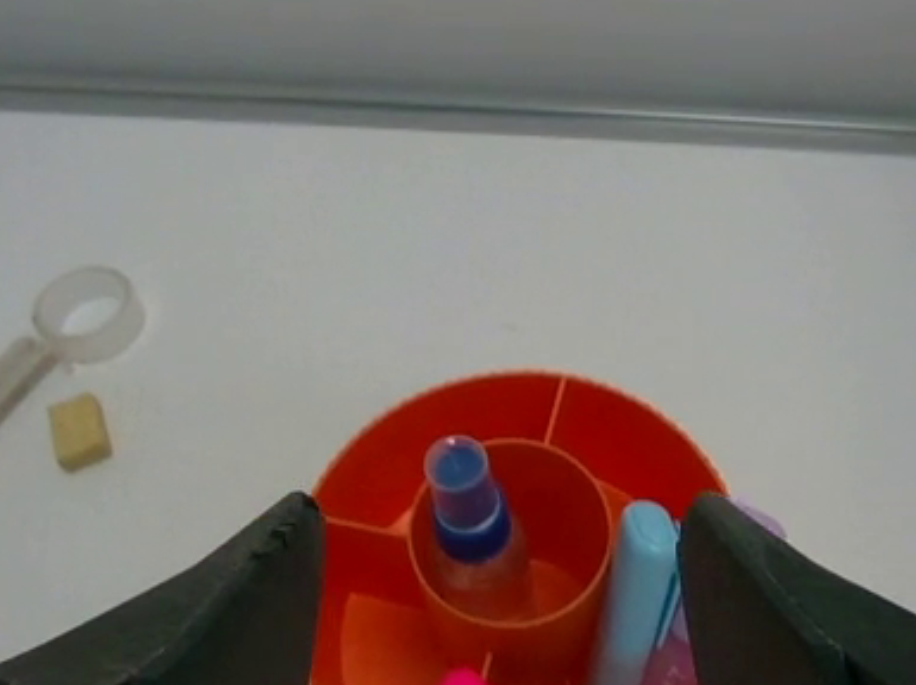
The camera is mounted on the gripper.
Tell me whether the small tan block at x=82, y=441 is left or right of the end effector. Left, that's it.
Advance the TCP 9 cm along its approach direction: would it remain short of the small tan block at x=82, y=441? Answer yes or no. yes
